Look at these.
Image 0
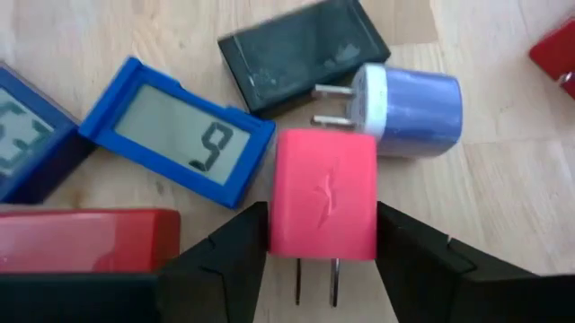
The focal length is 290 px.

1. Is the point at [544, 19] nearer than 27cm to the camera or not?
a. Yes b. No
a
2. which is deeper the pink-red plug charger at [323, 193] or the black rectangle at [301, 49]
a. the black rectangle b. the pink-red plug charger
a
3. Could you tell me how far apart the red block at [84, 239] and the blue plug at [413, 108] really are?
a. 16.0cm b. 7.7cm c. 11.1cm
c
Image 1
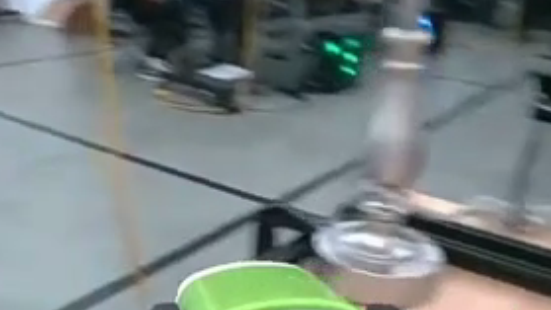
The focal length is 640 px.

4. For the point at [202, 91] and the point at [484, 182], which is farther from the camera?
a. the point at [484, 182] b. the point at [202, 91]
b
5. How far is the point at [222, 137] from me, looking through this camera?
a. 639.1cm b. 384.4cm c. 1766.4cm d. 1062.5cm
b
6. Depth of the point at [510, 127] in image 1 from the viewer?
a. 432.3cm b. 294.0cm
a
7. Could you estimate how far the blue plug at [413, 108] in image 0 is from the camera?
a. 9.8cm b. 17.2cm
a
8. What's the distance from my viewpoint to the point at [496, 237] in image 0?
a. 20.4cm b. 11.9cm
b
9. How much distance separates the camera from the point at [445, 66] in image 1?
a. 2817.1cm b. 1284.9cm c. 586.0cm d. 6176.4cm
c
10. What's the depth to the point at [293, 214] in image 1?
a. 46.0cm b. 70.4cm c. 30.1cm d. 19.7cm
b
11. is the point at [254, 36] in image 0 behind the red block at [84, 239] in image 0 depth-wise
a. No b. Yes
b
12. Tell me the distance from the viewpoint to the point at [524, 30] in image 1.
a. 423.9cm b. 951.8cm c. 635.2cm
c
